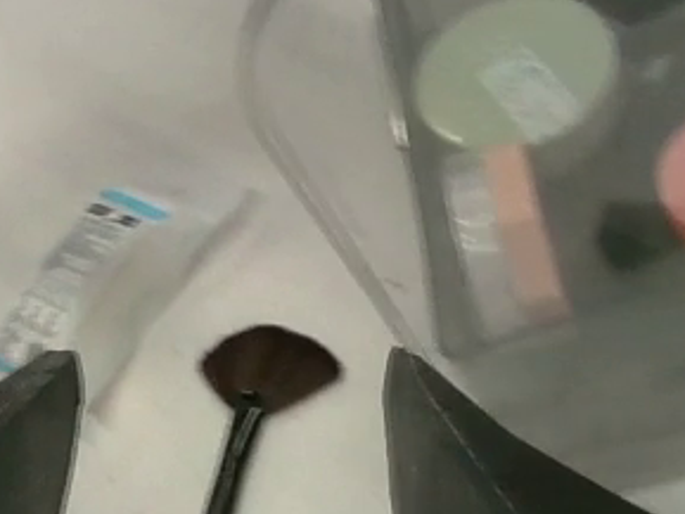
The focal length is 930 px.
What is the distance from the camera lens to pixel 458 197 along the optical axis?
0.31 meters

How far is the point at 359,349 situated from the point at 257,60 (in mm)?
233

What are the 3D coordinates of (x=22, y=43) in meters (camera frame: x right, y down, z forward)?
(-0.253, -0.169, 0.718)

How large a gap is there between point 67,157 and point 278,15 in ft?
0.57

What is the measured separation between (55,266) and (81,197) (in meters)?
0.10

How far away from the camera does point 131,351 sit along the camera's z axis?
0.53m

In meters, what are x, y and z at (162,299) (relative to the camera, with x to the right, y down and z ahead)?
(-0.106, 0.025, 0.539)

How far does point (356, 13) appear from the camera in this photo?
0.61 meters

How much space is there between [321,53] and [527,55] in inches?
10.21

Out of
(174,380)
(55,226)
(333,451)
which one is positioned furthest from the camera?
(55,226)

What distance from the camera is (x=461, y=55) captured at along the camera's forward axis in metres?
0.37

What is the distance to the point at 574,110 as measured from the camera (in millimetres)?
340

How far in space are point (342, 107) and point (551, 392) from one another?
0.27 m

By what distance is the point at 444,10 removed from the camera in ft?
1.27

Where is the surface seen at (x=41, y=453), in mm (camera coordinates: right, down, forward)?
(-41, 27, 122)

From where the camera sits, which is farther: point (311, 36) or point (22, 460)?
point (311, 36)

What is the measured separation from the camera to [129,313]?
0.53 metres

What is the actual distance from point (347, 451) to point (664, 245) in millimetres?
199

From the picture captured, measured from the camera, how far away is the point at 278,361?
48.6 cm

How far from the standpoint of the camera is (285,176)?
557mm

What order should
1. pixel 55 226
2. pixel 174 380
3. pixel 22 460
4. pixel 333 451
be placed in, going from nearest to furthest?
pixel 22 460 < pixel 333 451 < pixel 174 380 < pixel 55 226

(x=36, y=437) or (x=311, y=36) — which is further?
(x=311, y=36)
